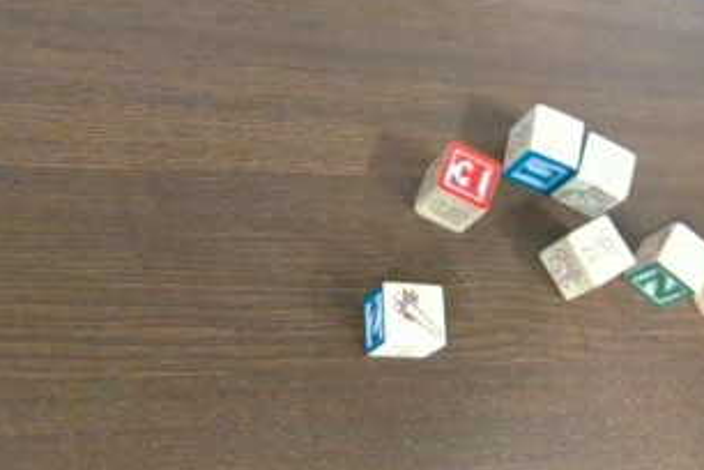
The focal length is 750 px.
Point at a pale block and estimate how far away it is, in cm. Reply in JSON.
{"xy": [590, 256], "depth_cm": 39.0}
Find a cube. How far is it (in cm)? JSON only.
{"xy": [399, 309], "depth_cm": 35.5}
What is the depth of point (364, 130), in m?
0.41
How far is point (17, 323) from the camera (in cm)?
34.2
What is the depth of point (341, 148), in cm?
40.7
